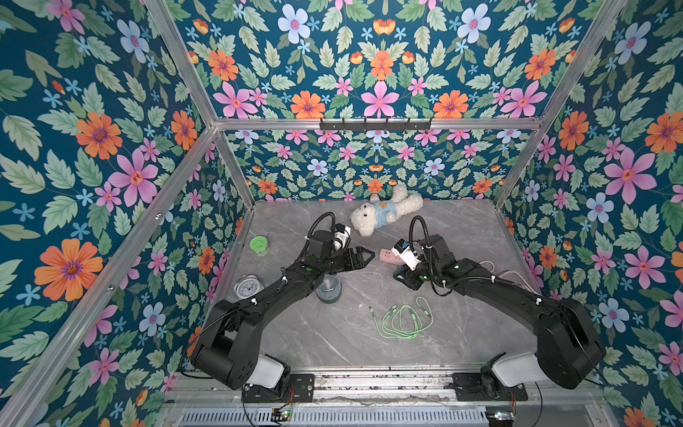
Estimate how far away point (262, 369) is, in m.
0.56
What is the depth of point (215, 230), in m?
1.00
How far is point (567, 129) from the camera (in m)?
0.86
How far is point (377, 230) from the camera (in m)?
1.10
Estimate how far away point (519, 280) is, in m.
0.97
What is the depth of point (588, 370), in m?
0.43
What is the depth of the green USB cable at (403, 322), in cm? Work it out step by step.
Physical size ≈ 10.5 cm
Opposite edges: (400, 306), (406, 338)
Size in the image = √((406 − 400)² + (338 − 306)²) = 33 px
Focal length ≈ 260 px
Depth = focal length × physical size / size in the image = 260 × 10.5 / 33 = 82.7 cm
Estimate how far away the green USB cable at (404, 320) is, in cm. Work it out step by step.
Physical size ≈ 20.0 cm
Opposite edges: (374, 325), (433, 314)
Size in the image = √((433 − 374)² + (325 − 314)²) = 60 px
Depth = focal length × physical size / size in the image = 260 × 20.0 / 60 = 86.7 cm
